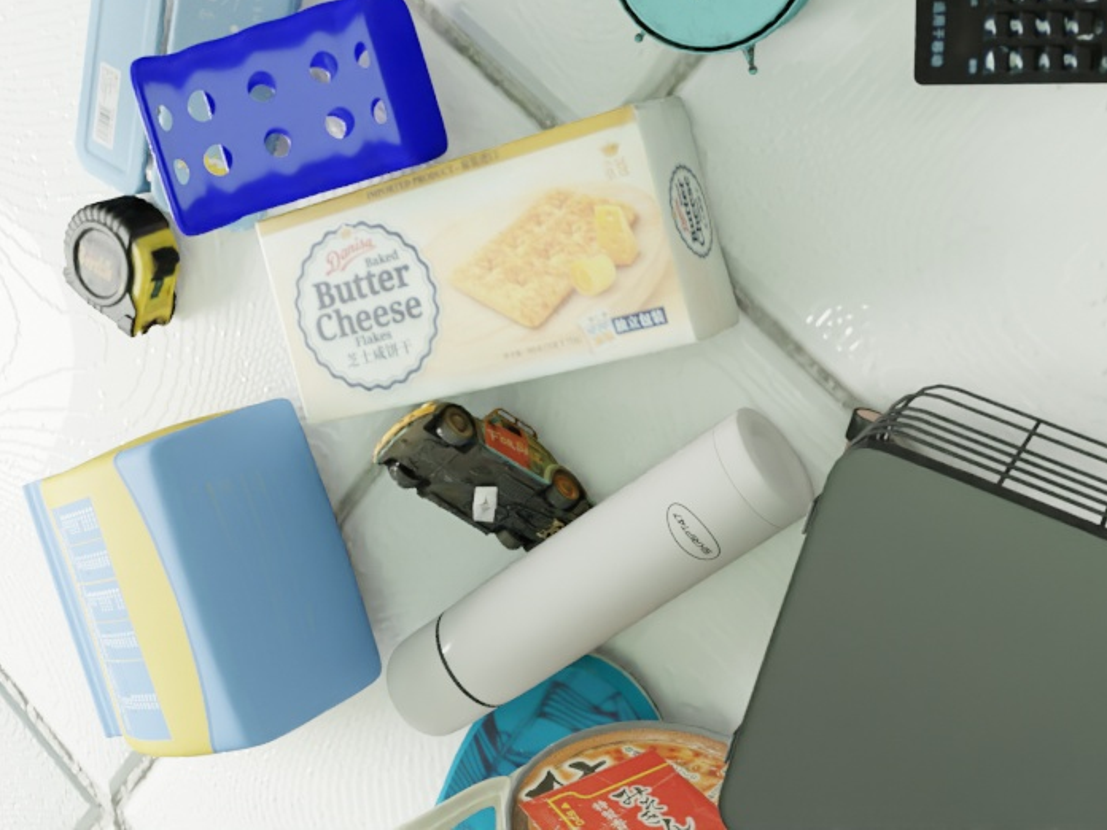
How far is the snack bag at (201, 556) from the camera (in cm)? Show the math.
Edges: (160, 430), (265, 744)
Actual size parallel to the image plane ≈ 17.3 cm
Size in pixels = √((265 - 160)² + (744 - 430)²) = 331 px
Focal length ≈ 1460 px
Depth = focal length × actual size / size in pixels = 1460 × 17.3 / 331 = 76.3 cm
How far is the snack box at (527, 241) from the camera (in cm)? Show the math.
Edges: (281, 323), (713, 213)
Actual size parallel to the image plane ≈ 20.3 cm
Size in pixels = √((713 - 281)² + (323 - 213)²) = 446 px
Depth = focal length × actual size / size in pixels = 1460 × 20.3 / 446 = 66.5 cm
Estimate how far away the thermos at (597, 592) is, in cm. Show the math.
Edges: (397, 714), (792, 449)
Actual size parallel to the image plane ≈ 21.4 cm
Size in pixels = √((792 - 397)² + (714 - 449)²) = 476 px
Depth = focal length × actual size / size in pixels = 1460 × 21.4 / 476 = 65.6 cm
